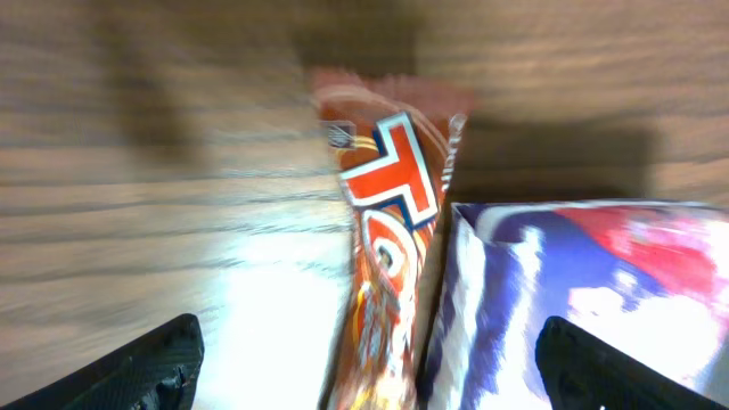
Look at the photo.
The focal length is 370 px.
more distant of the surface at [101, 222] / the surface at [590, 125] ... The surface at [590, 125].
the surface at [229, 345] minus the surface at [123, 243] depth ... 2.5 cm.
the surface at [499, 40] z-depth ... 14.9 cm.
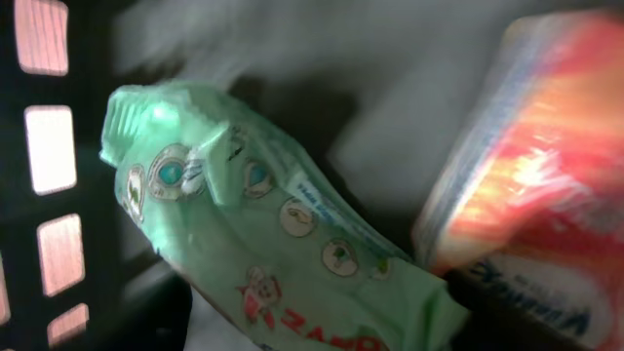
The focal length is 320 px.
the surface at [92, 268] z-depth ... 11.4 cm.
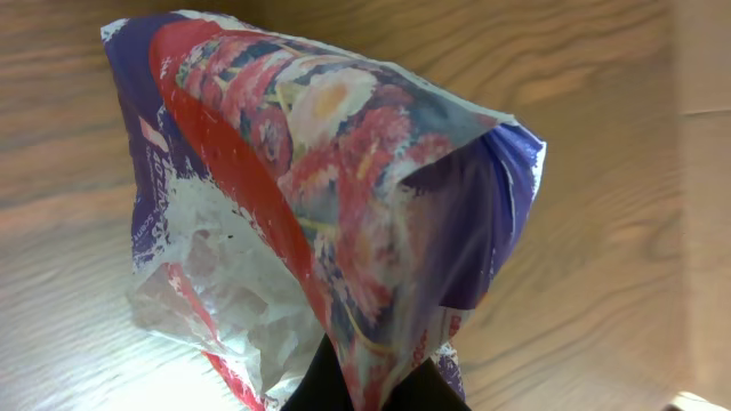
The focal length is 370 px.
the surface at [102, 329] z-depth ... 19.6 cm.
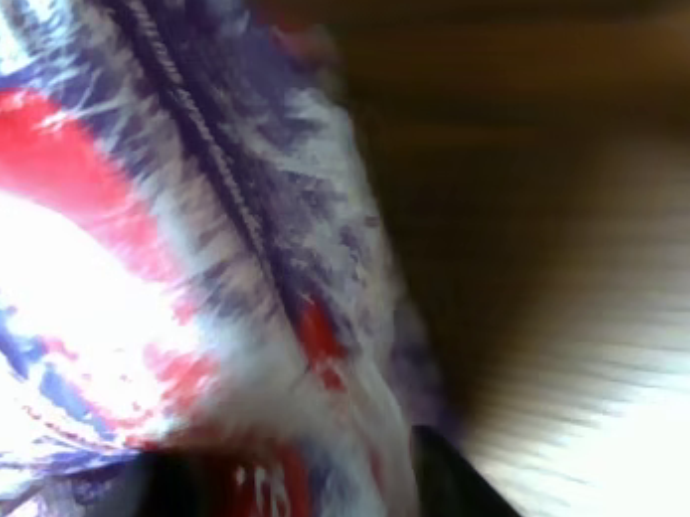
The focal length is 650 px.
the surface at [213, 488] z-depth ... 8.3 cm.
